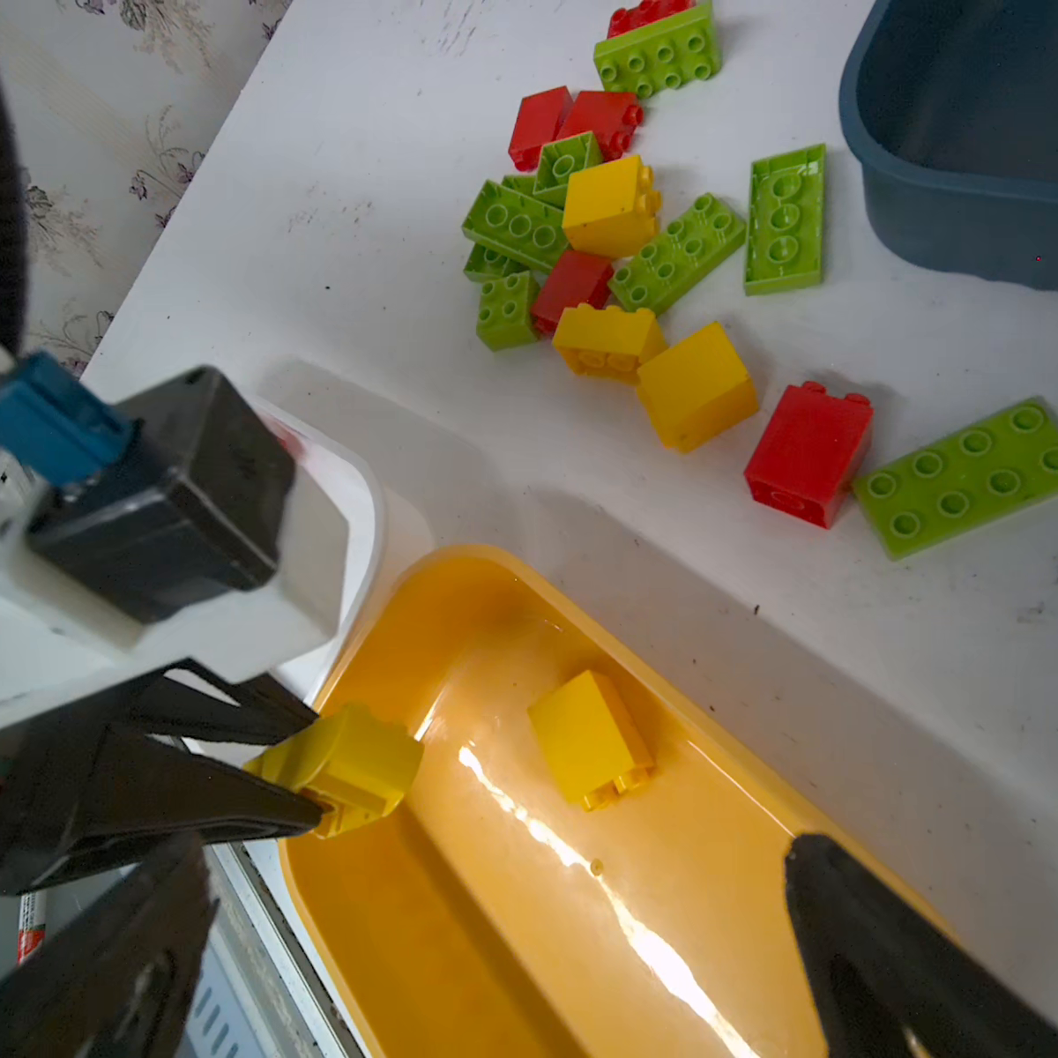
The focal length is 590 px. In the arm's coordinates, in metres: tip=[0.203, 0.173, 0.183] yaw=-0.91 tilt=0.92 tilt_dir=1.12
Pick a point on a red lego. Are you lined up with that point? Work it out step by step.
Red lego: at (813, 446)
Where the gripper would land if it went straight down: (703, 788)
Error right in the image ~ 0.058 m
Error up in the image ~ 0.114 m
Image right, in the arm's axes = (cos(yaw), sin(yaw)) = (cos(-0.91), sin(-0.91)) = (0.614, -0.790)
Image up, in the arm's axes = (-sin(yaw), cos(yaw)) = (0.790, 0.614)
Move = error right * image right + error up * image up = 0.058 * (0.614, -0.790) + 0.114 * (0.790, 0.614) = (0.126, 0.024) m
Target = tip + move = (0.203, 0.173) + (0.126, 0.024) = (0.329, 0.197) m
Length of the move = sqrt(0.126**2 + 0.024**2) = 0.128 m
Lined up (within 0.02 m)? 0.128 >= 0.02, so no
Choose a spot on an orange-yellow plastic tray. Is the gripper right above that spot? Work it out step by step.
Orange-yellow plastic tray: at (519, 923)
Where the gripper would land if it went straight down: (703, 788)
Error right in the image ~ -0.085 m
Error up in the image ~ -0.053 m
Image right, in the arm's axes = (cos(yaw), sin(yaw)) = (cos(-0.91), sin(-0.91)) = (0.614, -0.790)
Image up, in the arm's axes = (-sin(yaw), cos(yaw)) = (0.790, 0.614)
Move = error right * image right + error up * image up = -0.085 * (0.614, -0.790) + (-0.053) * (0.790, 0.614) = (-0.094, 0.035) m
Target = tip + move = (0.203, 0.173) + (-0.094, 0.035) = (0.109, 0.208) m
Length of the move = sqrt((-0.094)**2 + 0.035**2) = 0.100 m
Lined up (within 0.02 m)? 0.100 >= 0.02, so no
